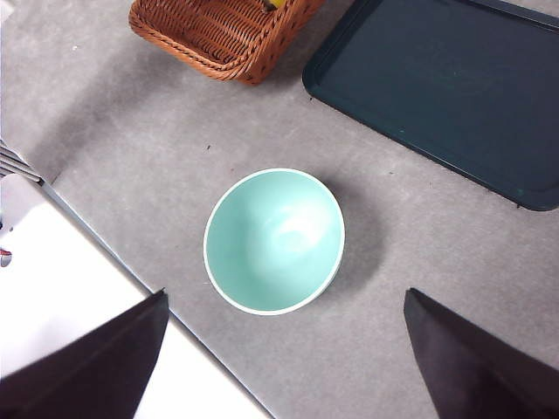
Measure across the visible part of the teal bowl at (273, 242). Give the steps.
Real size ~ 12.0 cm
Edges: (274, 168), (274, 315)
Apparent size = 315 - 168 = 147 px
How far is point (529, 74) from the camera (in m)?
0.34
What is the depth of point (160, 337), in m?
0.12
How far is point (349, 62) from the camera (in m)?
0.40
